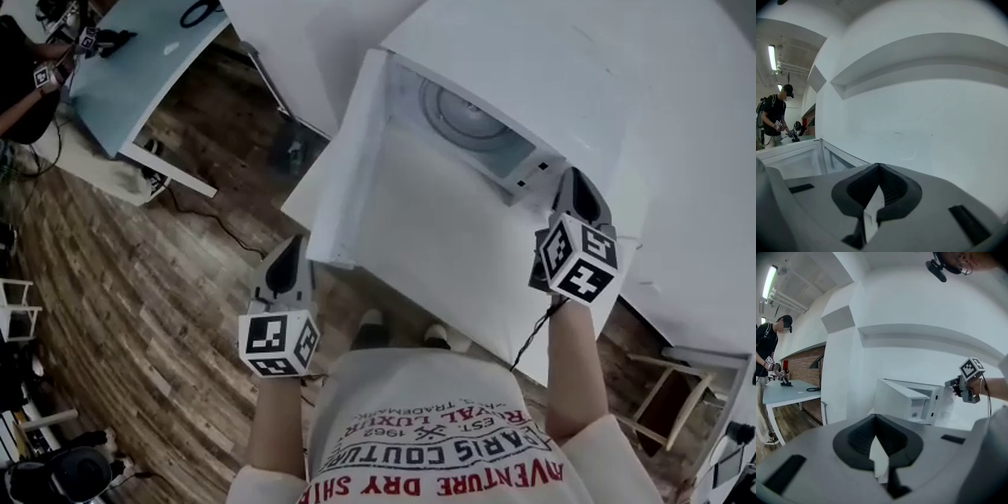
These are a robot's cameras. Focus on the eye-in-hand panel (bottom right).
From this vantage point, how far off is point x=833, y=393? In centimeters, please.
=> ~64.2 cm.
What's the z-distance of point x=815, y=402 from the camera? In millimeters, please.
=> ~987 mm.
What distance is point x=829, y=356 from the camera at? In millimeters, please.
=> ~666 mm.
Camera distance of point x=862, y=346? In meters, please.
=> ~0.748 m.
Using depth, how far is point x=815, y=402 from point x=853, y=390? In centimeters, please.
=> ~99.6 cm.
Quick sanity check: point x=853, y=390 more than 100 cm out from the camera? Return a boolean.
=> False
